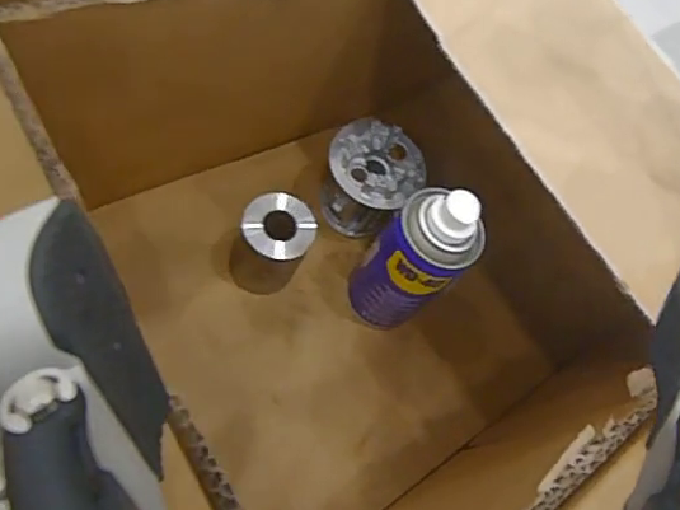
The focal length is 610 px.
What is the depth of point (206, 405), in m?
0.31
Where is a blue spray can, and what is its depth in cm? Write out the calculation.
Location: (409, 263)
Opposite edges: (385, 228), (449, 284)
Size in pixels = √((449 - 385)² + (284 - 228)²) = 85 px
Physical size ≈ 4.2 cm
Distance from the camera = focal length · physical size / size in pixels = 610 · 4.2 / 85 = 30.1 cm
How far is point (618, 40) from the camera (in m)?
0.33
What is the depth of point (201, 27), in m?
0.26
